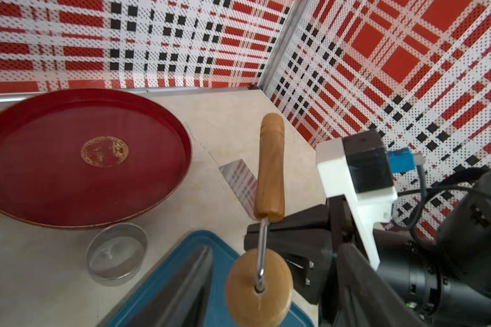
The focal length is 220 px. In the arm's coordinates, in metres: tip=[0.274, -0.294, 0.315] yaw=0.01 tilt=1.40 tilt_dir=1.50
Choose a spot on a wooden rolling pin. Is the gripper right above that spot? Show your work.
Wooden rolling pin: pixel (260, 280)
Spot straight below the gripper: (239, 293)
Error right in the picture ≈ 0.008 m
Error up in the picture ≈ 0.005 m
Picture right, in the arm's axes = (cos(yaw), sin(yaw)) = (cos(0.01), sin(0.01)) = (1.000, 0.010)
Picture up, in the arm's axes = (-sin(yaw), cos(yaw)) = (-0.010, 1.000)
Move = error right · picture right + error up · picture up = 0.008 · (1.000, 0.010) + 0.005 · (-0.010, 1.000) = (0.008, 0.005) m
Target = tip + move = (0.274, -0.294) + (0.008, 0.005) = (0.282, -0.289) m
Distance to move = √(0.008² + 0.005²) = 0.009 m
Lined up (within 0.02 m)? 0.009 < 0.02, so yes
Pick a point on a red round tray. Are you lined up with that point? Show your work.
Red round tray: pixel (78, 158)
Spot straight below the gripper: (239, 293)
Error right in the picture ≈ -0.239 m
Error up in the picture ≈ 0.233 m
Picture right, in the arm's axes = (cos(yaw), sin(yaw)) = (cos(0.01), sin(0.01)) = (1.000, 0.010)
Picture up, in the arm's axes = (-sin(yaw), cos(yaw)) = (-0.010, 1.000)
Move = error right · picture right + error up · picture up = -0.239 · (1.000, 0.010) + 0.233 · (-0.010, 1.000) = (-0.241, 0.231) m
Target = tip + move = (0.274, -0.294) + (-0.241, 0.231) = (0.033, -0.063) m
Distance to move = √((-0.241)² + 0.231²) = 0.334 m
Lined up (within 0.02 m)? 0.334 ≥ 0.02, so no
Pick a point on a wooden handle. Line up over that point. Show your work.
Wooden handle: pixel (274, 200)
Spot straight below the gripper: (239, 293)
Error right in the picture ≈ 0.030 m
Error up in the picture ≈ 0.079 m
Picture right, in the arm's axes = (cos(yaw), sin(yaw)) = (cos(0.01), sin(0.01)) = (1.000, 0.010)
Picture up, in the arm's axes = (-sin(yaw), cos(yaw)) = (-0.010, 1.000)
Move = error right · picture right + error up · picture up = 0.030 · (1.000, 0.010) + 0.079 · (-0.010, 1.000) = (0.029, 0.079) m
Target = tip + move = (0.274, -0.294) + (0.029, 0.079) = (0.303, -0.215) m
Distance to move = √(0.029² + 0.079²) = 0.084 m
Lined up already (within 0.02 m)? 0.084 ≥ 0.02, so no
